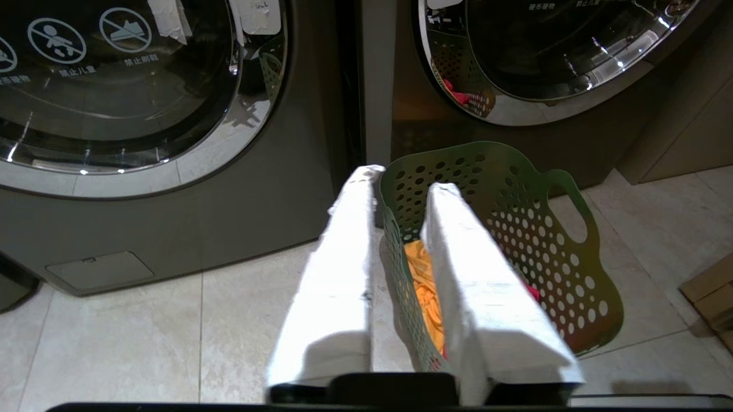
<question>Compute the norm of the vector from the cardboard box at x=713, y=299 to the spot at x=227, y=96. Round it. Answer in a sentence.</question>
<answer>The actual distance between the cardboard box at x=713, y=299 and the spot at x=227, y=96 is close to 101 centimetres.</answer>
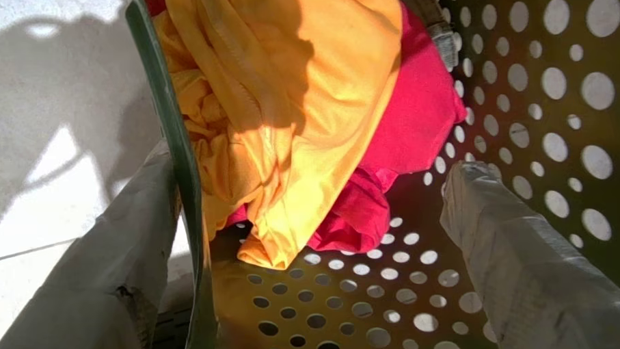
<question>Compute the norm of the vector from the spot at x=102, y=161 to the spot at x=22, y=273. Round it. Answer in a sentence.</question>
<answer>The actual distance between the spot at x=102, y=161 and the spot at x=22, y=273 is close to 15 centimetres.</answer>
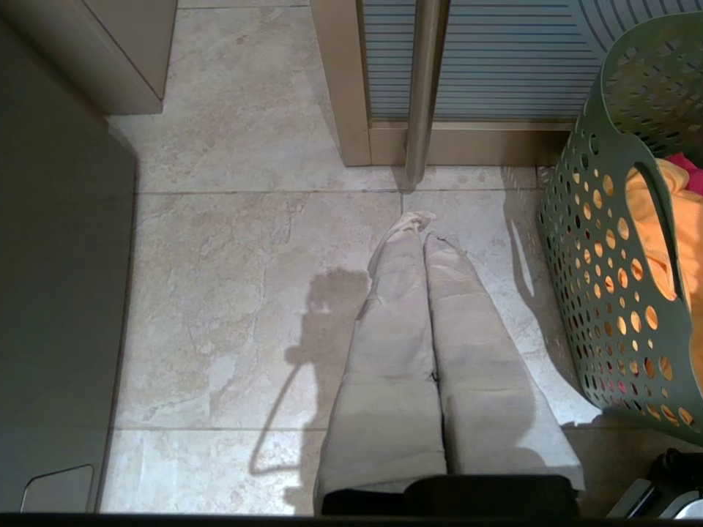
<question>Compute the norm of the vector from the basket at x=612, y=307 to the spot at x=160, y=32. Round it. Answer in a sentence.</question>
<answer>The actual distance between the basket at x=612, y=307 and the spot at x=160, y=32 is close to 73 centimetres.</answer>
